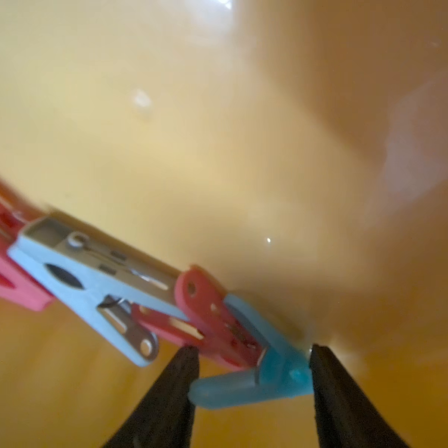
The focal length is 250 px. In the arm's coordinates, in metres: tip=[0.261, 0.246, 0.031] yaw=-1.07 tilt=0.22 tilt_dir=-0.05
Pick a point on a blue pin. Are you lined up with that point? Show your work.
Blue pin: at (278, 373)
Where the gripper would land: (253, 353)
Gap right in the image ≈ 0.008 m
Gap up in the image ≈ -0.002 m
Image right, in the arm's axes = (cos(yaw), sin(yaw)) = (cos(-1.07), sin(-1.07)) = (0.480, -0.877)
Image up, in the arm's axes = (-sin(yaw), cos(yaw)) = (0.877, 0.480)
Move = gap right × image right + gap up × image up = 0.008 × (0.480, -0.877) + (-0.002) × (0.877, 0.480) = (0.002, -0.008) m
Target = tip + move = (0.261, 0.246) + (0.002, -0.008) = (0.263, 0.238) m
Distance to move = √(0.002² + (-0.008)²) = 0.008 m
Lined up (within 0.02 m)? 0.008 < 0.02, so yes
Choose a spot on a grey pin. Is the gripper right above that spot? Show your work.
Grey pin: at (84, 280)
Where the gripper would land: (253, 353)
Gap right in the image ≈ -0.055 m
Gap up in the image ≈ 0.035 m
Image right, in the arm's axes = (cos(yaw), sin(yaw)) = (cos(-1.07), sin(-1.07)) = (0.480, -0.877)
Image up, in the arm's axes = (-sin(yaw), cos(yaw)) = (0.877, 0.480)
Move = gap right × image right + gap up × image up = -0.055 × (0.480, -0.877) + 0.035 × (0.877, 0.480) = (0.004, 0.065) m
Target = tip + move = (0.261, 0.246) + (0.004, 0.065) = (0.265, 0.311) m
Distance to move = √(0.004² + 0.065²) = 0.065 m
Lined up (within 0.02 m)? 0.065 ≥ 0.02, so no
